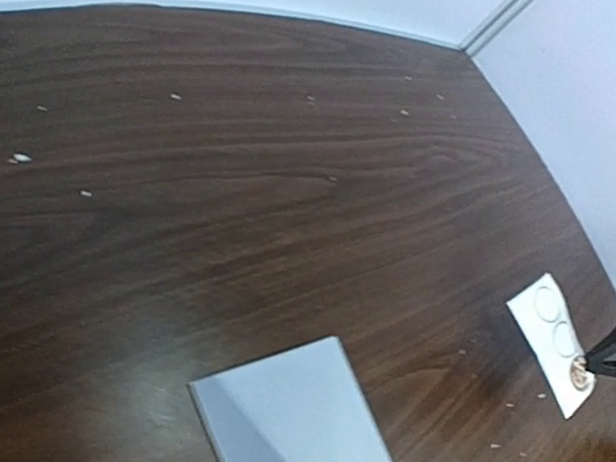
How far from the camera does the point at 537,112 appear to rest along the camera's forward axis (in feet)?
2.428

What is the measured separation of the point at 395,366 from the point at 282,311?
10.0cm

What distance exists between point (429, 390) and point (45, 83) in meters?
0.388

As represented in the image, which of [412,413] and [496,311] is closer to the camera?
[412,413]

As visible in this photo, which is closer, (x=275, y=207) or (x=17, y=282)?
(x=17, y=282)

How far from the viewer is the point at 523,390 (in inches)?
15.00

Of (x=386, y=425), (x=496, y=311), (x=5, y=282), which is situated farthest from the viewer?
(x=496, y=311)

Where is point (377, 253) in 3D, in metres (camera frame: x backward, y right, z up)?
(-0.371, 0.058, -0.019)

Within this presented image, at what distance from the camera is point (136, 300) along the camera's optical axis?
25.2 centimetres

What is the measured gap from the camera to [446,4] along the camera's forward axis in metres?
0.655

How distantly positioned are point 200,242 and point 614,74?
2.411 feet

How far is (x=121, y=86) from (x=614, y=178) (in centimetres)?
75.4

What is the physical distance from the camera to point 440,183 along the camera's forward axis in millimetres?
476

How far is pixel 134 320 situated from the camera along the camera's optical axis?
9.70 inches

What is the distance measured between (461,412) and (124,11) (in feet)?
1.571

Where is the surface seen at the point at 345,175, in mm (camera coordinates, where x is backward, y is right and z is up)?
(-402, 34, 51)

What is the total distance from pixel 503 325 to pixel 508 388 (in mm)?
68

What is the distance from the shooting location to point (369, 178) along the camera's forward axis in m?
0.415

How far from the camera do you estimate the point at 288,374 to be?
0.904 feet

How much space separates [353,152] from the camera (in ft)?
1.392

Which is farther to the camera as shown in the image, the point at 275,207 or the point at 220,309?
the point at 275,207

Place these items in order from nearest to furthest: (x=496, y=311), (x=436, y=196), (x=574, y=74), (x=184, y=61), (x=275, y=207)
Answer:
1. (x=275, y=207)
2. (x=184, y=61)
3. (x=496, y=311)
4. (x=436, y=196)
5. (x=574, y=74)

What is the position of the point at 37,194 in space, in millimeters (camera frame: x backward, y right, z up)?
(-252, -175, 27)
